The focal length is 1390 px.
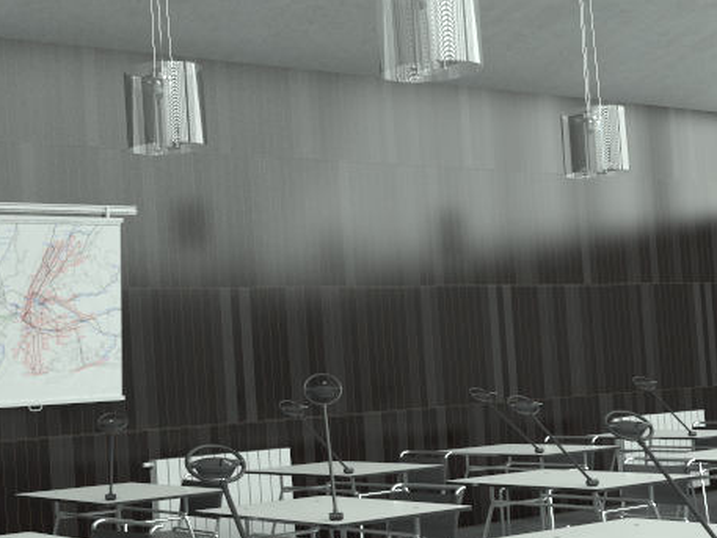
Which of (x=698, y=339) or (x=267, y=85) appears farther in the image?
(x=698, y=339)

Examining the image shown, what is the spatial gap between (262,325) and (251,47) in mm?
1809

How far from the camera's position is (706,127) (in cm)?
1253

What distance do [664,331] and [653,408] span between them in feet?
2.15

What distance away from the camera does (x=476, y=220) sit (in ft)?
34.6

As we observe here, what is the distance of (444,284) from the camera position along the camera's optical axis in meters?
10.2

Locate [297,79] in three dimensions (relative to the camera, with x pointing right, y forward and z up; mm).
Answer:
(-422, 9552, 1291)

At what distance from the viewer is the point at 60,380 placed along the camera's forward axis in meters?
7.99

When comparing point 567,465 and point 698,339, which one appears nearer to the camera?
point 567,465

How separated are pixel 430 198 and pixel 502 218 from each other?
75 cm

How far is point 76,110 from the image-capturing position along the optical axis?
329 inches

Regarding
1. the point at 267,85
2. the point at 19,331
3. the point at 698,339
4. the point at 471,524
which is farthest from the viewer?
the point at 698,339

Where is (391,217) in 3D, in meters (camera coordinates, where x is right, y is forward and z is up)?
(0.22, 9.97, 0.36)

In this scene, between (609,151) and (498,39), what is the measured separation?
2187mm

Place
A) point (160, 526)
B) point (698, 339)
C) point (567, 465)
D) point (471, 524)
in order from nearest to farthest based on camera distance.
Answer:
point (160, 526) < point (567, 465) < point (471, 524) < point (698, 339)

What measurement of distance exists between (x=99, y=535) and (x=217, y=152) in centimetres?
439

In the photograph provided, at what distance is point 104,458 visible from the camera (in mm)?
8228

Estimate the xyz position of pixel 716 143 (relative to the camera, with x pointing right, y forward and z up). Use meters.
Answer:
(3.06, 12.60, 1.08)

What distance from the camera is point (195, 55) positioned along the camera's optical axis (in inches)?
354

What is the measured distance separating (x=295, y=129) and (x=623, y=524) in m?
5.27

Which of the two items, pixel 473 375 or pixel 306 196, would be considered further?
pixel 473 375

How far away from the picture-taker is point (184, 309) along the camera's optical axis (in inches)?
343

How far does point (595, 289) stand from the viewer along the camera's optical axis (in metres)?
11.3
